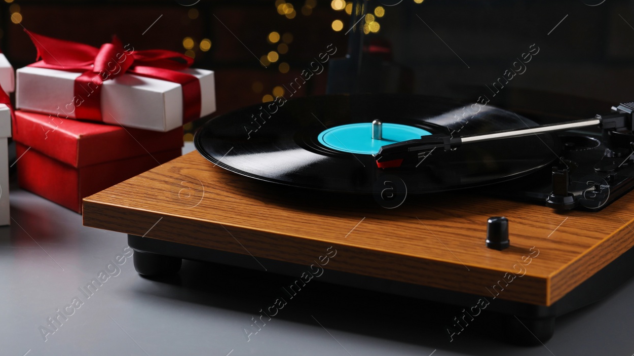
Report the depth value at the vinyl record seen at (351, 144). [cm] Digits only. 120.6
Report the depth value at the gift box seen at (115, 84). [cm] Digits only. 129.9
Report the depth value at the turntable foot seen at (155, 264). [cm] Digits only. 111.2
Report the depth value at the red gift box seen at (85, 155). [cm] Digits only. 126.6
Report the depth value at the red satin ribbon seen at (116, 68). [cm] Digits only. 131.7
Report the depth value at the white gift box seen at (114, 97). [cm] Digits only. 130.1
